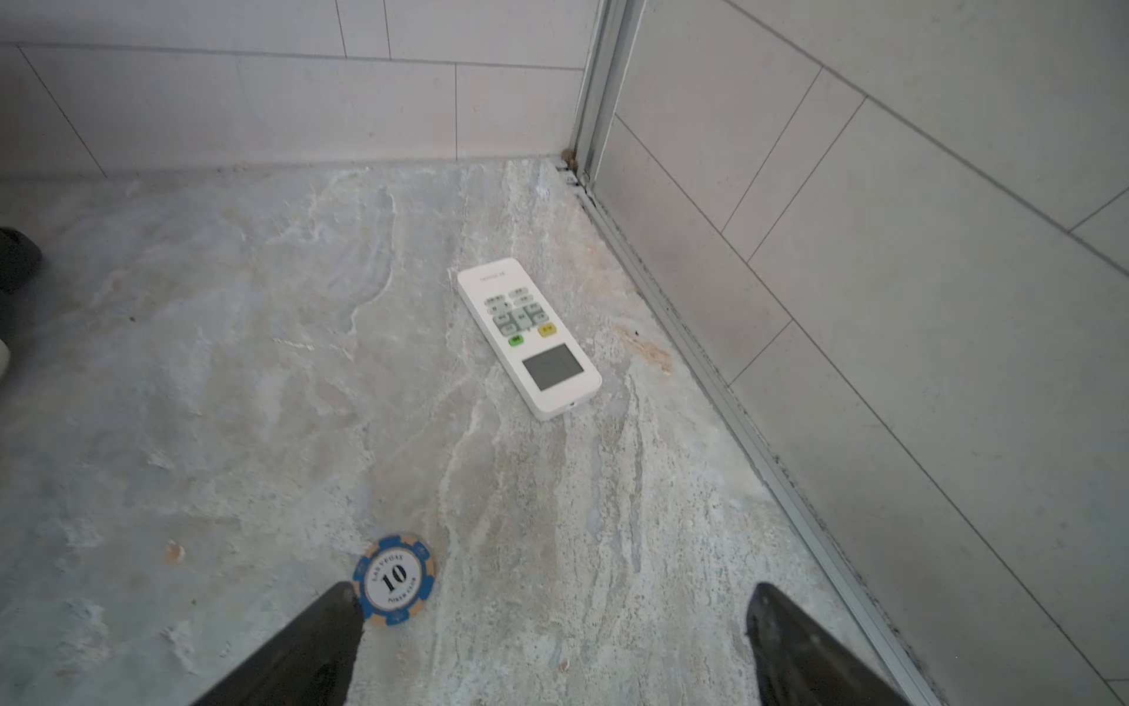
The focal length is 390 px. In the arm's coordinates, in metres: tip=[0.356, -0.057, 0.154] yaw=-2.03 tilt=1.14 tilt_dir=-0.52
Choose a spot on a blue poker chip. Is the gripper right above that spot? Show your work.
Blue poker chip: pixel (395, 580)
Spot straight below the gripper: (502, 663)
Error right in the image ~ -0.058 m
Error up in the image ~ 0.032 m
Image right, in the arm's axes = (cos(yaw), sin(yaw)) = (cos(-2.03), sin(-2.03)) = (-0.443, -0.896)
Image up, in the arm's axes = (-sin(yaw), cos(yaw)) = (0.896, -0.443)
Move = error right * image right + error up * image up = -0.058 * (-0.443, -0.896) + 0.032 * (0.896, -0.443) = (0.054, 0.038) m
New position = tip + move = (0.356, -0.057) + (0.054, 0.038) = (0.410, -0.019) m
Length of the move = sqrt(0.054**2 + 0.038**2) = 0.066 m
Lined up (within 0.02 m)? 0.066 >= 0.02, so no
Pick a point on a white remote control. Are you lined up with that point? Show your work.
White remote control: pixel (527, 336)
Spot straight below the gripper: (502, 663)
Error right in the image ~ 0.006 m
Error up in the image ~ 0.185 m
Image right, in the arm's axes = (cos(yaw), sin(yaw)) = (cos(-2.03), sin(-2.03)) = (-0.443, -0.896)
Image up, in the arm's axes = (-sin(yaw), cos(yaw)) = (0.896, -0.443)
Move = error right * image right + error up * image up = 0.006 * (-0.443, -0.896) + 0.185 * (0.896, -0.443) = (0.163, -0.087) m
New position = tip + move = (0.356, -0.057) + (0.163, -0.087) = (0.519, -0.144) m
Length of the move = sqrt(0.163**2 + (-0.087)**2) = 0.185 m
Lined up (within 0.02 m)? 0.185 >= 0.02, so no
